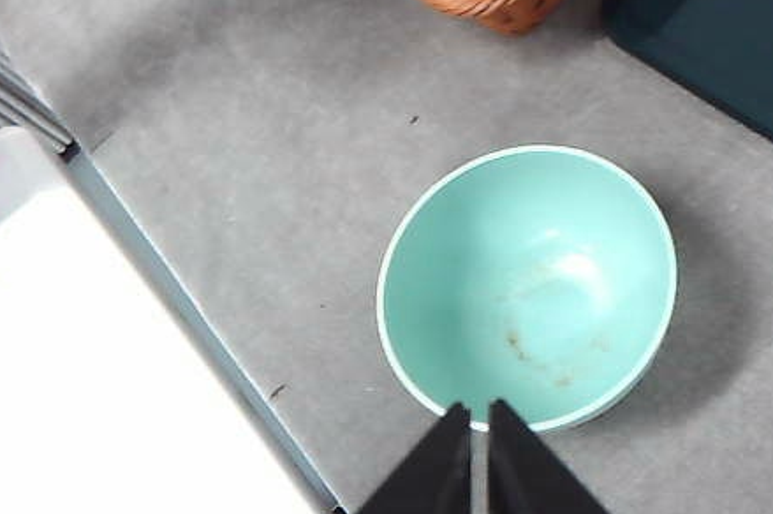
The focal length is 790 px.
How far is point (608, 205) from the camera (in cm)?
33.2
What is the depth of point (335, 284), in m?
0.398
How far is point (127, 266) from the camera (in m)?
0.444
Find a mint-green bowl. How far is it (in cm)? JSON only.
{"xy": [525, 293], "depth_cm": 36.2}
